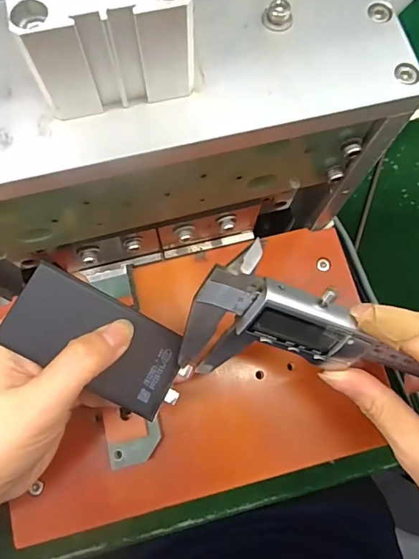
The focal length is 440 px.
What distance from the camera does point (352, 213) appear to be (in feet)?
1.36

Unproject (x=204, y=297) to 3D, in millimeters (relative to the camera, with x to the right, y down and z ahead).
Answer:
(-2, 8, 191)

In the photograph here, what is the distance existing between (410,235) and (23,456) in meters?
0.36

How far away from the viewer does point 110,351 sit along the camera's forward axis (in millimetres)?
206

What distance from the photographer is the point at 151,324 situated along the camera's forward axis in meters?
0.23

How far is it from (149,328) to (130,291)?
51 millimetres

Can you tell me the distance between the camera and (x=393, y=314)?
19.0 centimetres

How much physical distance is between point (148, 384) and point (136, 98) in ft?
0.44

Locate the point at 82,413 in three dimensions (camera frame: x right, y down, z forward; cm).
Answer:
(-7.4, 7.8, 26.1)

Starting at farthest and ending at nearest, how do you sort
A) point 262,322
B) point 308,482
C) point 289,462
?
point 308,482
point 289,462
point 262,322

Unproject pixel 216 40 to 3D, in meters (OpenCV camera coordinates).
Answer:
(0.003, -0.092, 0.167)

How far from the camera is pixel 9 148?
0.506ft

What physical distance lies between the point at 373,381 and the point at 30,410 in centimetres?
15.6

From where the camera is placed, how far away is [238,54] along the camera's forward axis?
16.7 centimetres

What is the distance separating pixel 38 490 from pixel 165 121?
216 millimetres

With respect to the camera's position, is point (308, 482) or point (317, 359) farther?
point (308, 482)

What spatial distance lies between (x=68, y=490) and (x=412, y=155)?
0.41 m

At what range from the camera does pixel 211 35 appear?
16.7cm

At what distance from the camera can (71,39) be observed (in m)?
0.12

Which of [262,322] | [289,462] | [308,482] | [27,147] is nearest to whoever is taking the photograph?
[27,147]

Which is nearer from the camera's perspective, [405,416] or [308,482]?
[405,416]

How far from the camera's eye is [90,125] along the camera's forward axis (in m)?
0.16

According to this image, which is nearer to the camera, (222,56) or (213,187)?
(222,56)
